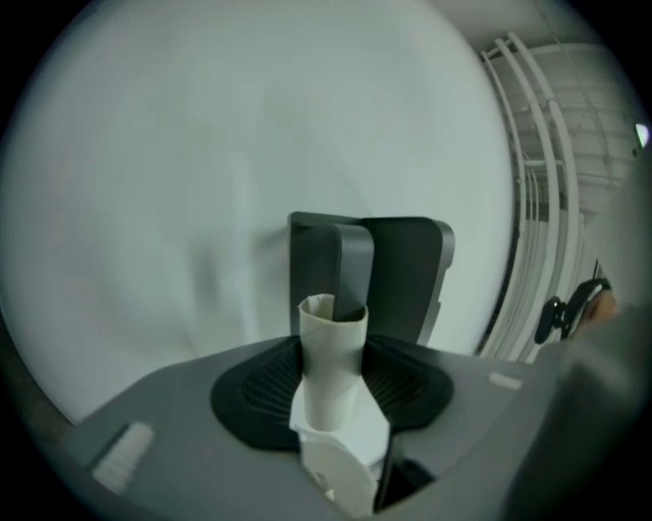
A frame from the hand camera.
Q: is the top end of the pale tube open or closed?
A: open
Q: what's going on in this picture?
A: a wide, round-edged camera view shows a pale hollow tube in front of a dark holder against a white wall, with white pipes off to the right.
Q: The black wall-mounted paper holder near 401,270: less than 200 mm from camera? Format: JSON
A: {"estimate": true}
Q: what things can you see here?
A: pale tube, dark holder, white wall, white pipes, grey gripper parts
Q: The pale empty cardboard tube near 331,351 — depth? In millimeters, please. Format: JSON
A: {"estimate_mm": 75}
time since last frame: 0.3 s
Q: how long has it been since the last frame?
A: it's been 0.3 s since the last frame.
